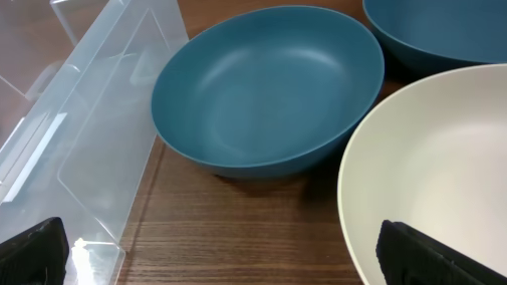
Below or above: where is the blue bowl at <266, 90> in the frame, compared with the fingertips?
above
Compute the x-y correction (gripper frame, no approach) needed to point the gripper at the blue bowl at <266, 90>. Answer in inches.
1.4 right, then 1.7 down
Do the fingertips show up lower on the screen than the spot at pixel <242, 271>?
no
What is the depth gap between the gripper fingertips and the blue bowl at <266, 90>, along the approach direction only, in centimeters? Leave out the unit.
24.2
